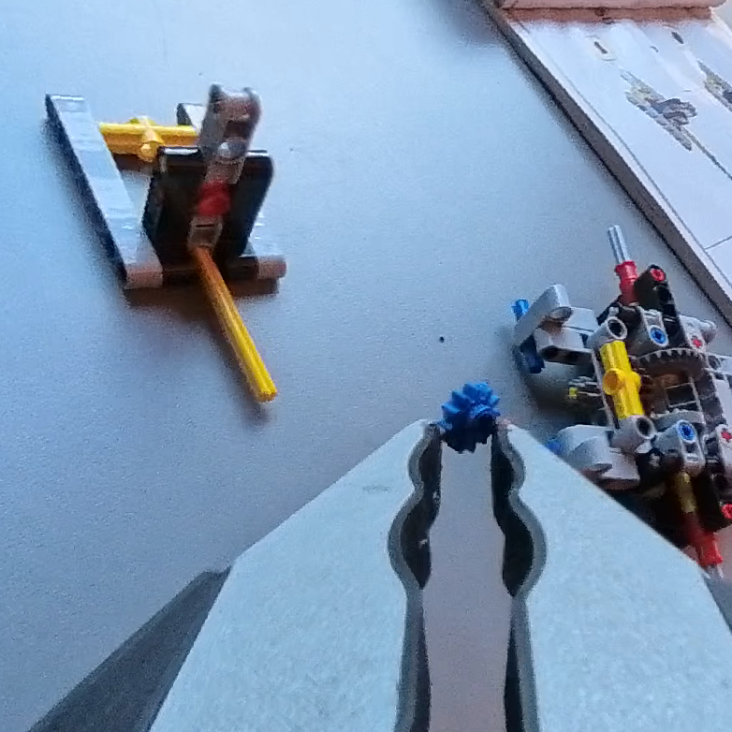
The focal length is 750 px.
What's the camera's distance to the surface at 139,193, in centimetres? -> It's roughly 20.9 centimetres from the lens.
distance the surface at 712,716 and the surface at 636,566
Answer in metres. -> Somewhere around 0.025 metres.
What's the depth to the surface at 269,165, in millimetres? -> Depth: 187 millimetres.
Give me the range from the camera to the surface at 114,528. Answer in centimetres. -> The camera is 15.5 centimetres from the surface at 114,528.
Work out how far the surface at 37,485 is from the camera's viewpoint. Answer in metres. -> The camera is 0.155 metres from the surface at 37,485.
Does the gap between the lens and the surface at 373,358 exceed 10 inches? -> No
